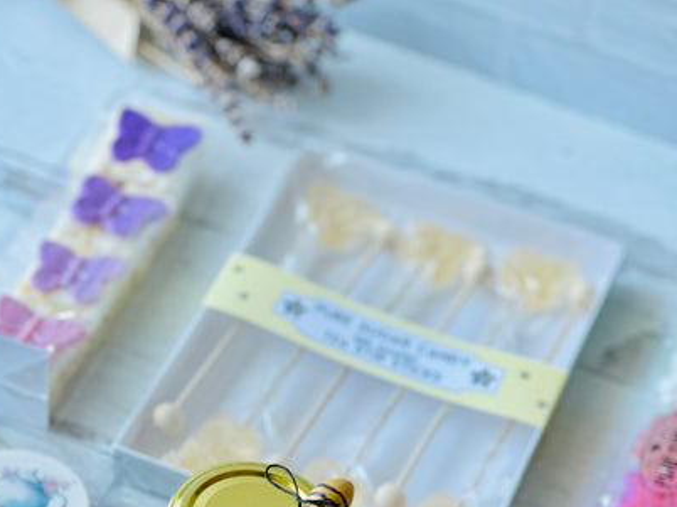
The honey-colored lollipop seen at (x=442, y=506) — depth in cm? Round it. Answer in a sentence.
It's about 73 centimetres away.

